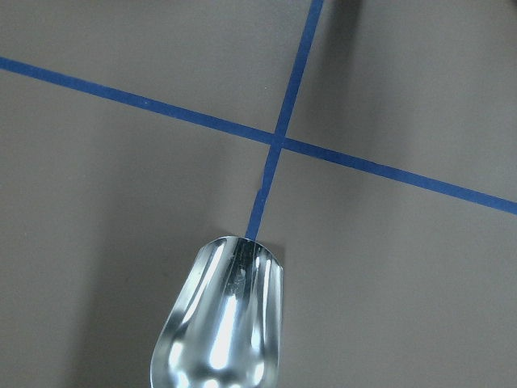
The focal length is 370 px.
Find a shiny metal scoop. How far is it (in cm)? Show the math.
Pixel: (220, 337)
Endpoints: (171, 311), (281, 314)
Span in pixels = sqrt((281 - 171)**2 + (314 - 311)**2) = 110 px
Physical span ~ 8.9 cm
Depth = focal length * physical span / span in pixels = 370 * 8.9 / 110 = 29.9 cm
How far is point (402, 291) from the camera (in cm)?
32.5
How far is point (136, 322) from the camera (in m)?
0.321
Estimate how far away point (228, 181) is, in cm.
32.2
